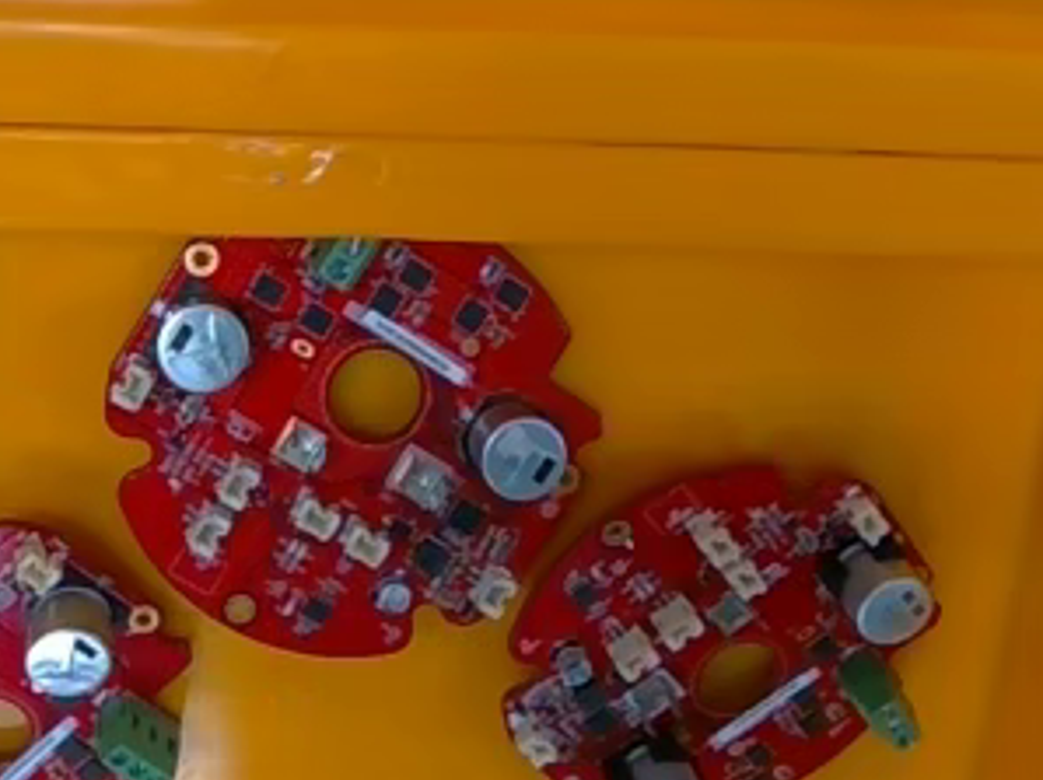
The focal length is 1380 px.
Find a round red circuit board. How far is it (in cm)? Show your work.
Pixel: (621, 641)
Opposite edges: (513, 729), (919, 558)
Span in the image = sqrt((919 - 513)^2 + (729 - 558)^2) = 441 px
Physical span: about 8.9 cm
Depth = focal length * physical span / span in the image = 1380 * 8.9 / 441 = 27.9 cm
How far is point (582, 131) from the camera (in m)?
0.195
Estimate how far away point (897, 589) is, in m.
0.267
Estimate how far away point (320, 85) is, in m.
0.191
